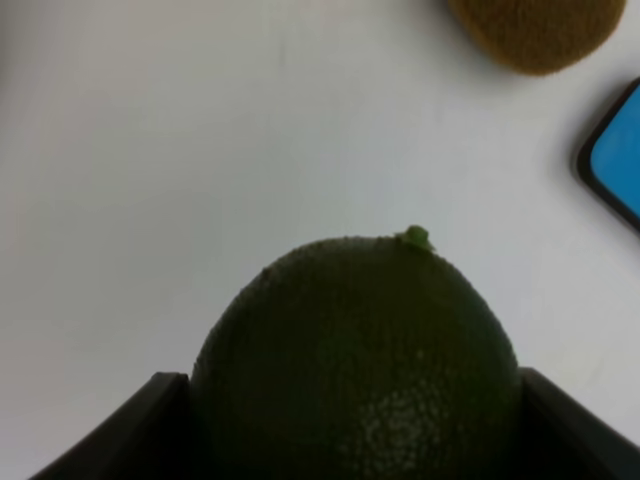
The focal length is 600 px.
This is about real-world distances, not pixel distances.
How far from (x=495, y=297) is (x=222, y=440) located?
14.4 cm

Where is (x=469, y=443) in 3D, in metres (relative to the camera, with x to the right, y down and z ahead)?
(0.020, 0.028, 0.085)

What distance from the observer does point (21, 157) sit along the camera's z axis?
0.196 meters

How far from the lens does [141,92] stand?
19.7cm

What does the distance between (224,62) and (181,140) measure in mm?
29

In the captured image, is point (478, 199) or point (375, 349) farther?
point (478, 199)

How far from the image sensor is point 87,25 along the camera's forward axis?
0.637 ft

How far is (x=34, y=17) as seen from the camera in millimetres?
193

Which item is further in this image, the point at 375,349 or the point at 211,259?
the point at 211,259

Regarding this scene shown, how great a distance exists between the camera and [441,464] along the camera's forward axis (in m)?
0.082

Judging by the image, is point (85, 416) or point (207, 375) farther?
point (85, 416)

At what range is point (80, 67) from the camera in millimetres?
195

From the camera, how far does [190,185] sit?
20.0 cm

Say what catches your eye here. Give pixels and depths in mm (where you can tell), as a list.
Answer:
- kiwi [535, 30]
- dark green round fruit [355, 350]: 85 mm

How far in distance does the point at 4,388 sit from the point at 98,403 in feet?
0.100

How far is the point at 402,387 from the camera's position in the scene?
8.3 cm

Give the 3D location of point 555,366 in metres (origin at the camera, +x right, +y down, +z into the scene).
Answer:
(0.081, 0.043, 0.215)
